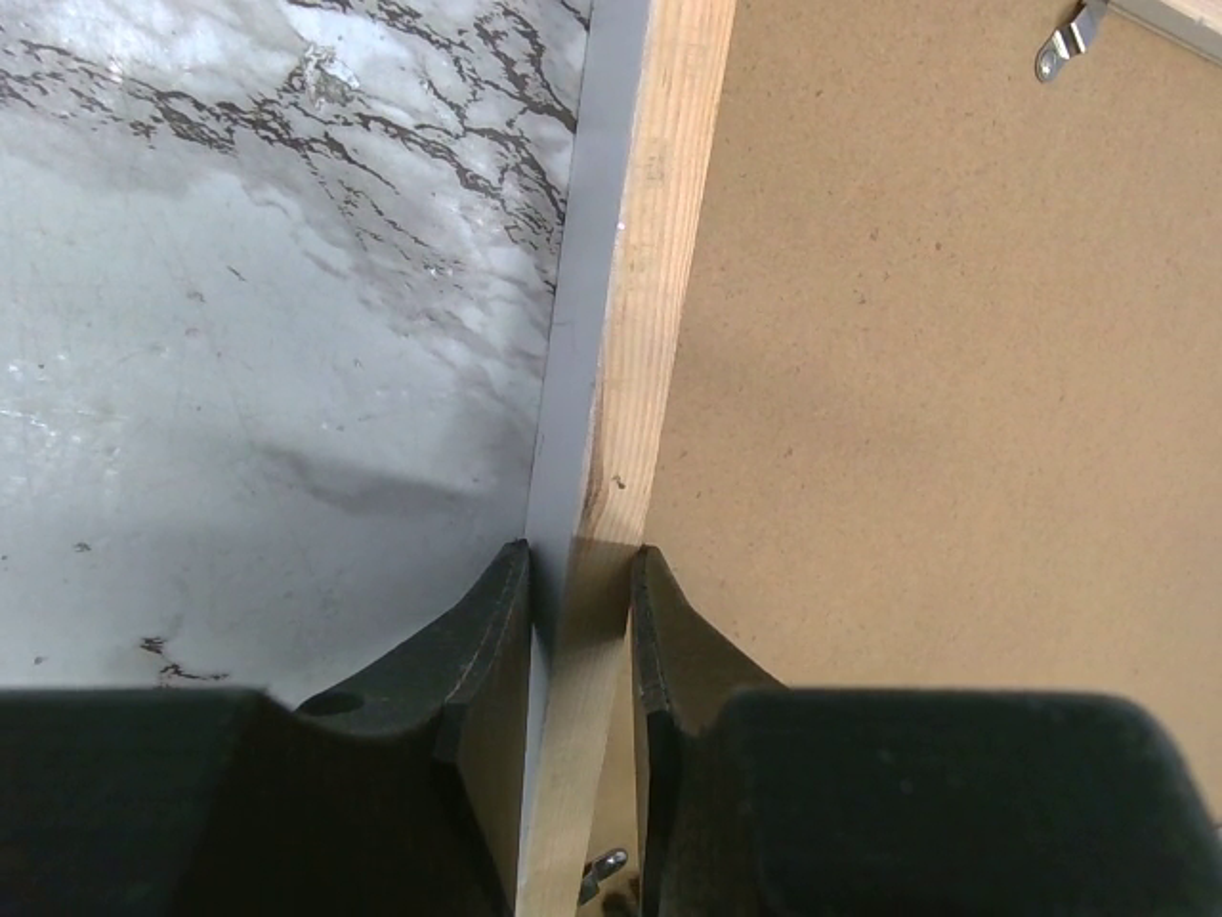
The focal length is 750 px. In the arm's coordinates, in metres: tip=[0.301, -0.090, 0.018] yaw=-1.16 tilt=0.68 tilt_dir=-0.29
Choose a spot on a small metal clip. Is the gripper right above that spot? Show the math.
Small metal clip: at (1072, 39)
Where the gripper would land: (583, 562)
Gap right in the picture ≈ 0.126 m
Gap up in the picture ≈ 0.102 m
Picture right, in the arm's axes = (cos(yaw), sin(yaw)) = (cos(-1.16), sin(-1.16)) = (0.399, -0.917)
Picture up, in the arm's axes = (-sin(yaw), cos(yaw)) = (0.917, 0.399)
Move = gap right × picture right + gap up × picture up = 0.126 × (0.399, -0.917) + 0.102 × (0.917, 0.399) = (0.144, -0.075) m
Goal = tip + move = (0.301, -0.090) + (0.144, -0.075) = (0.445, -0.165) m
Length of the move = √(0.144² + (-0.075)²) = 0.162 m
Lined up (within 0.02 m)? 0.162 ≥ 0.02, so no
